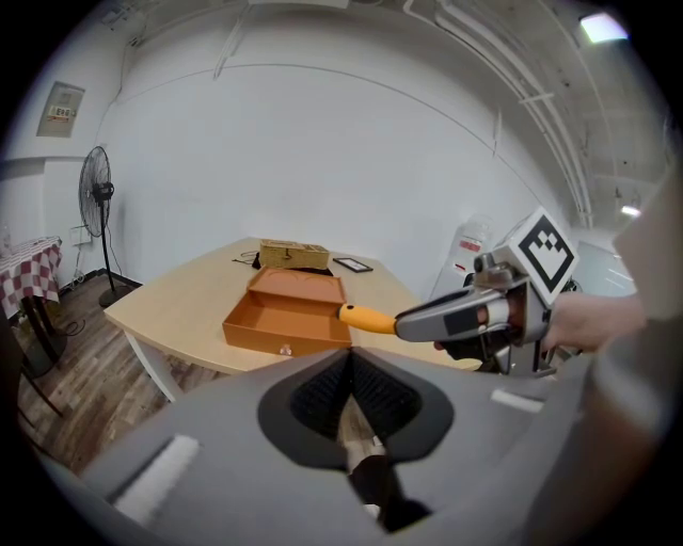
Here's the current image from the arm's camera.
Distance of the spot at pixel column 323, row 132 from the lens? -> Roughly 34.7 in.
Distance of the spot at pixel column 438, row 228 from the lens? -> Roughly 48.5 in.
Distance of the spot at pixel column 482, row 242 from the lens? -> Roughly 41.6 in.
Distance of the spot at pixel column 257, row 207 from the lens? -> Roughly 39.6 in.
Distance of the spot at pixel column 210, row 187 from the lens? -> Roughly 35.4 in.
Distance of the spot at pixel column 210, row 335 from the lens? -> Roughly 10.3 in.
